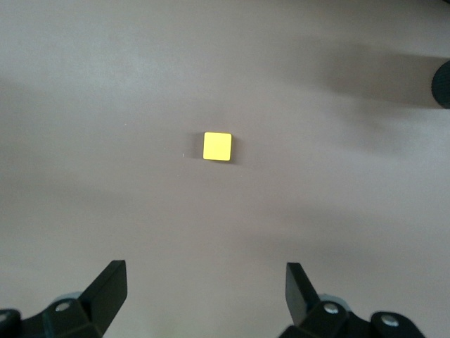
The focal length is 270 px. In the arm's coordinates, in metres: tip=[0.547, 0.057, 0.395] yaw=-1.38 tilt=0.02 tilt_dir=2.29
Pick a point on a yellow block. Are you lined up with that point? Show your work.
Yellow block: pixel (218, 142)
Where the gripper would land: (222, 174)
Offset right in the picture ~ -0.007 m
Offset up in the picture ~ 0.066 m
Picture right, in the arm's axes = (cos(yaw), sin(yaw)) = (cos(-1.38), sin(-1.38)) = (0.190, -0.982)
Picture up, in the arm's axes = (-sin(yaw), cos(yaw)) = (0.982, 0.190)
Move = offset right * picture right + offset up * picture up = -0.007 * (0.190, -0.982) + 0.066 * (0.982, 0.190) = (0.063, 0.019) m
New position = tip + move = (0.547, 0.057) + (0.063, 0.019) = (0.610, 0.076) m
Length of the move = sqrt(0.063**2 + 0.019**2) = 0.066 m
Lined up (within 0.02 m)? 0.066 >= 0.02, so no
